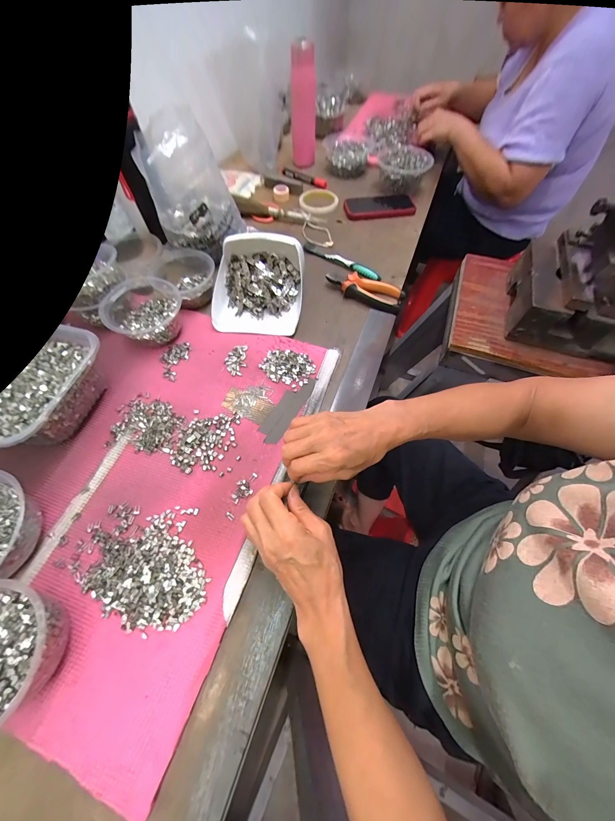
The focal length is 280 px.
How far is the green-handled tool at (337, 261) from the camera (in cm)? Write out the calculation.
Opposite edges: (303, 244), (380, 279)
Actual size across the line of sight ≈ 17.6 cm
Apparent size = √((380 - 303)² + (279 - 244)²) = 85 px
Distance = focal length × actual size / apparent size = 280 × 17.6 / 85 = 58.0 cm
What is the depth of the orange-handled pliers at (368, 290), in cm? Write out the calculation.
Opposite edges: (325, 277), (400, 303)
Actual size across the line of sight ≈ 15.1 cm
Apparent size = √((400 - 325)² + (303 - 277)²) = 79 px
Distance = focal length × actual size / apparent size = 280 × 15.1 / 79 = 53.5 cm
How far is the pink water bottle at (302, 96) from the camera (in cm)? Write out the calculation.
Opposite edges: (303, 38), (303, 169)
Actual size across the line of sight ≈ 33.5 cm
Apparent size = 169 - 38 = 131 px
Distance = focal length × actual size / apparent size = 280 × 33.5 / 131 = 71.6 cm
